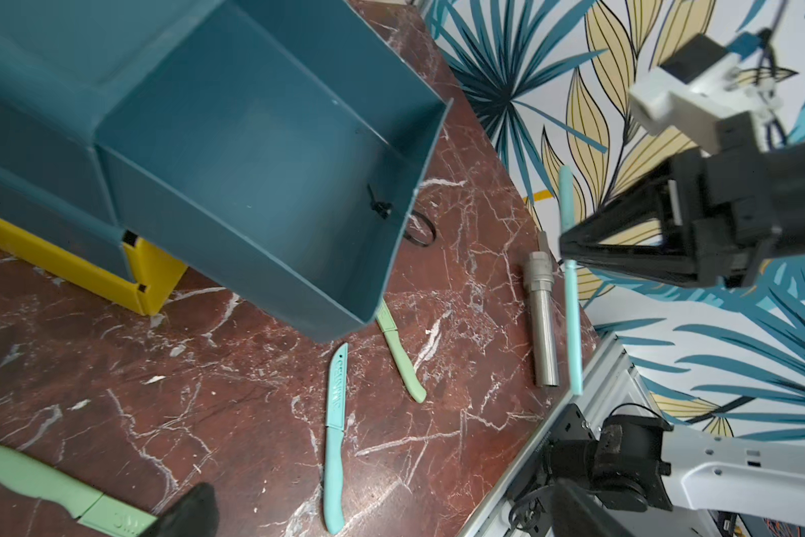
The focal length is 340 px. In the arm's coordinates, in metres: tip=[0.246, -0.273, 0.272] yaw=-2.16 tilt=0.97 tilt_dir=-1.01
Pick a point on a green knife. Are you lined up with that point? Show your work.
Green knife: at (30, 477)
Spot straight below the gripper: (235, 464)
Offset right in the picture ≈ -0.134 m
Offset up in the picture ≈ -0.005 m
Picture right, in the arm's axes = (cos(yaw), sin(yaw)) = (cos(-2.16), sin(-2.16)) = (-0.556, -0.831)
Picture up, in the arm's axes = (-sin(yaw), cos(yaw)) = (0.831, -0.556)
Move = offset right * picture right + offset up * picture up = -0.134 * (-0.556, -0.831) + (-0.005) * (0.831, -0.556) = (0.070, 0.114) m
Goal = tip + move = (0.246, -0.273) + (0.070, 0.114) = (0.316, -0.159) m
Length of the move = sqrt(0.070^2 + 0.114^2) = 0.134 m
Lined up (within 0.02 m)? 0.134 >= 0.02, so no
